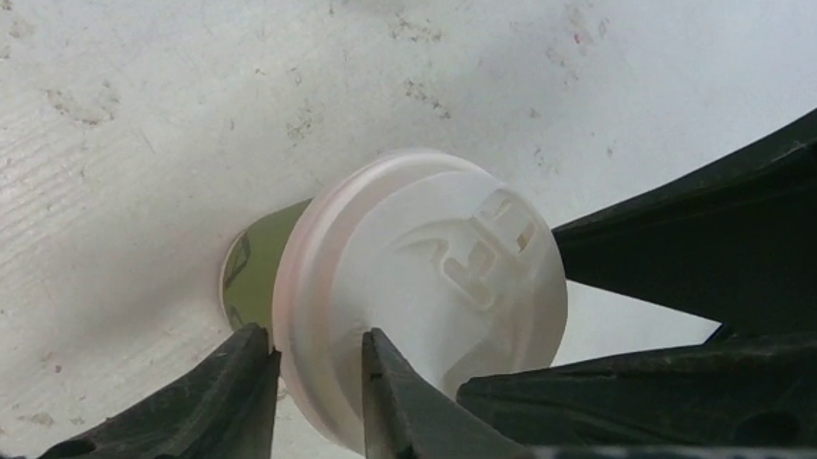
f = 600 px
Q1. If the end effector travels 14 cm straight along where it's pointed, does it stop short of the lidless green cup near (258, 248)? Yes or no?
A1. No

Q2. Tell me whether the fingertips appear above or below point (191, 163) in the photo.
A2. Below

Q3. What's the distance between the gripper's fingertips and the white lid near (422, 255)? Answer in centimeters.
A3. 3.7 cm

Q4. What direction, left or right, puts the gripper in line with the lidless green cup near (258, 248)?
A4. Left

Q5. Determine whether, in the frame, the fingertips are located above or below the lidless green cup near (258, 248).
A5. Below

